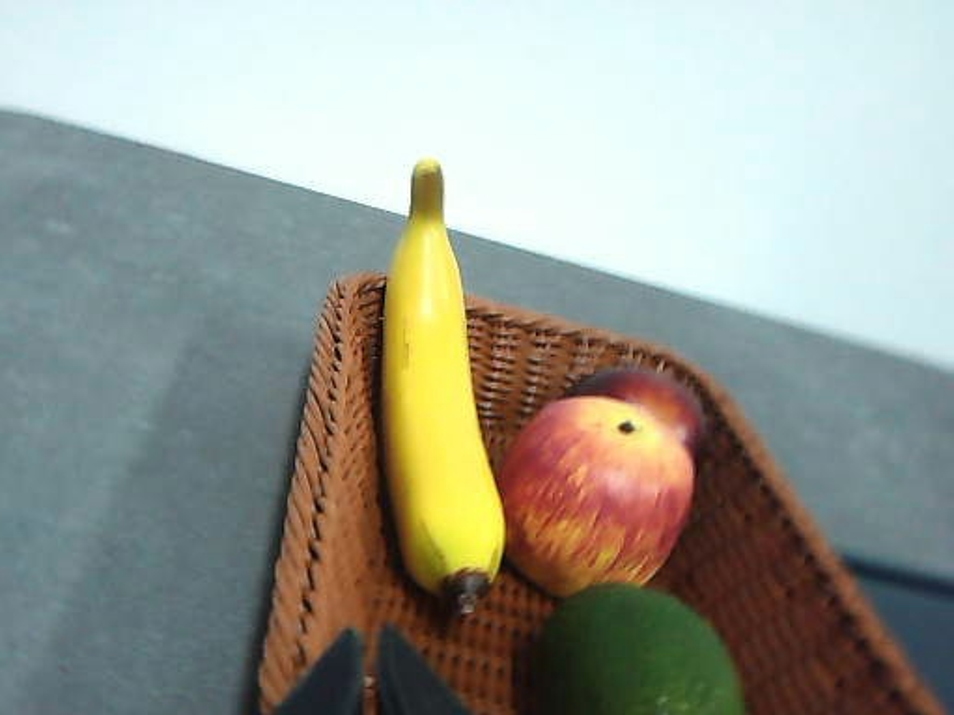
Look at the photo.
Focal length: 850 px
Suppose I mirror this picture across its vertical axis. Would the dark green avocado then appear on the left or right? left
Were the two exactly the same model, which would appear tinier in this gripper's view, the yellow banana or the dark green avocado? the yellow banana
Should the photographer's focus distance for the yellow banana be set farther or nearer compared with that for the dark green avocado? farther
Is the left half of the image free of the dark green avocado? yes
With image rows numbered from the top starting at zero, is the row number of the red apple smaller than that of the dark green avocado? yes
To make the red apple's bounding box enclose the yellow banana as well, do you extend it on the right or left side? left
